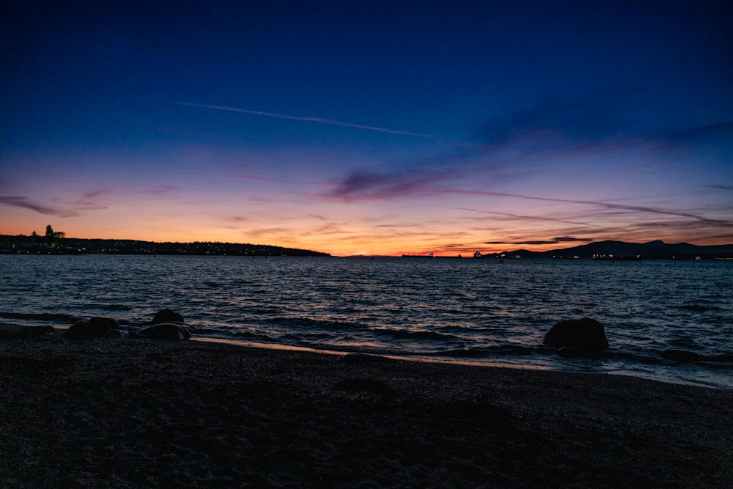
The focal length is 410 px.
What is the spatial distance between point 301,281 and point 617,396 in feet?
190

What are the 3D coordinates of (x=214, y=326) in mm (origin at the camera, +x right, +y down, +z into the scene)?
(-9124, 4925, 24359)

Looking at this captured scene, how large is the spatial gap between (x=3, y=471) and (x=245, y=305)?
2824cm

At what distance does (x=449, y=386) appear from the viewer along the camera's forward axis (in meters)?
12.2

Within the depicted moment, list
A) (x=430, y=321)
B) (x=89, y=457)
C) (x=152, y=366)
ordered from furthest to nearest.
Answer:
(x=430, y=321) > (x=152, y=366) > (x=89, y=457)

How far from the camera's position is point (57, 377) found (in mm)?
11211

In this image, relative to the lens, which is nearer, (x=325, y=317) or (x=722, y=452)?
(x=722, y=452)

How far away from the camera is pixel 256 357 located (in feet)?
51.0

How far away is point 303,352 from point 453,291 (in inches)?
1482

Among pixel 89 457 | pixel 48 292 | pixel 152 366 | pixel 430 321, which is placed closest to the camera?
pixel 89 457

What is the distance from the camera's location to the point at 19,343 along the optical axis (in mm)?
16266

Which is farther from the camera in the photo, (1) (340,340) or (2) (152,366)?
(1) (340,340)

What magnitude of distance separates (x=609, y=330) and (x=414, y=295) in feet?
76.3

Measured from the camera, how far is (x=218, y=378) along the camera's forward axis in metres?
12.0

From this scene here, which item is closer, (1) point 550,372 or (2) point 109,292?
(1) point 550,372

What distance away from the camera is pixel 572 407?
10.7 meters

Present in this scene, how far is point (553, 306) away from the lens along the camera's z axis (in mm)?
37656

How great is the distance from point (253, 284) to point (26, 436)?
52.9 metres

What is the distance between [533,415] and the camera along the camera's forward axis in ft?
32.1

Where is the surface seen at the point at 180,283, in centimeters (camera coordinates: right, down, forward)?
(-2645, 553, 5781)

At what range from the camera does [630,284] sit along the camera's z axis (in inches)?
2709

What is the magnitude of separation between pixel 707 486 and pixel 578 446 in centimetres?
196

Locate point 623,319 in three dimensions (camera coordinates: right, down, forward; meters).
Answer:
(18.94, 5.51, 29.94)
